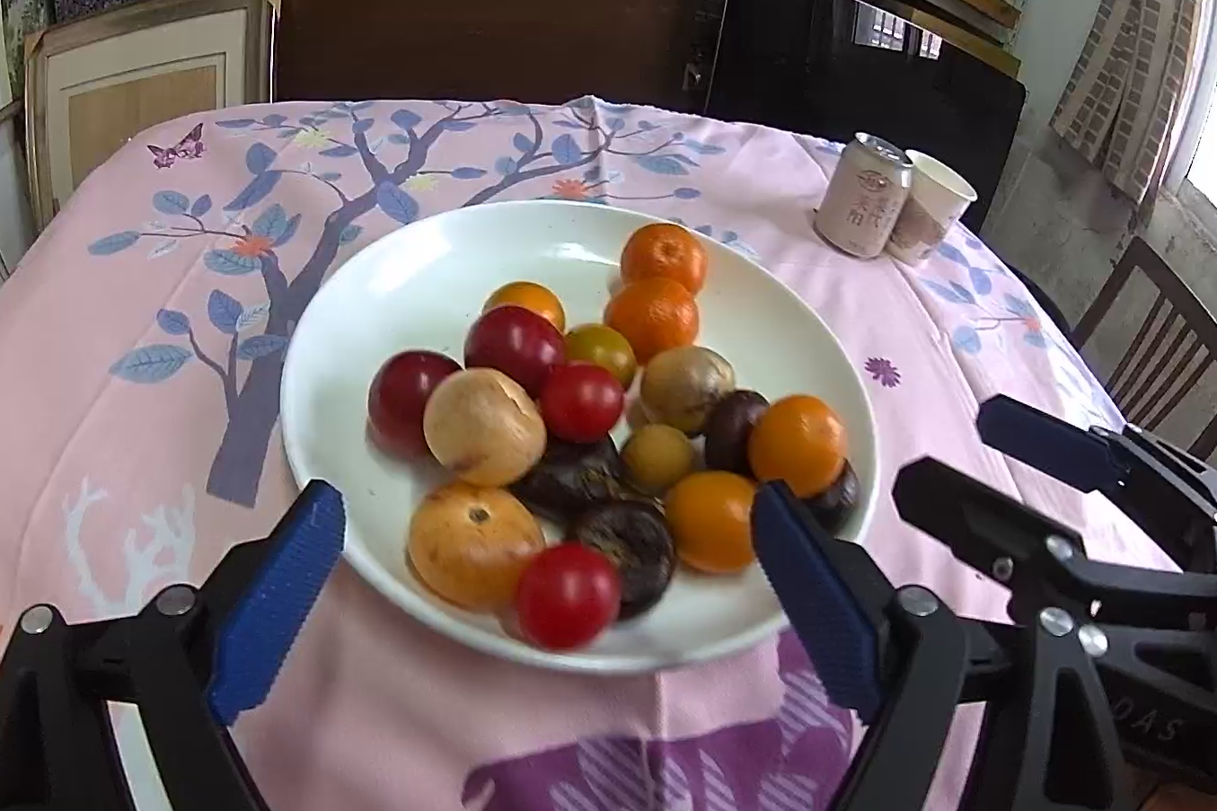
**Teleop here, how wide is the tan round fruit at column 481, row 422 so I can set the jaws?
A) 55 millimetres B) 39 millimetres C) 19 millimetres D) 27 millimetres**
B

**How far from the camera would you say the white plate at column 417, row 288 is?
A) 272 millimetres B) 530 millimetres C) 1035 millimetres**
A

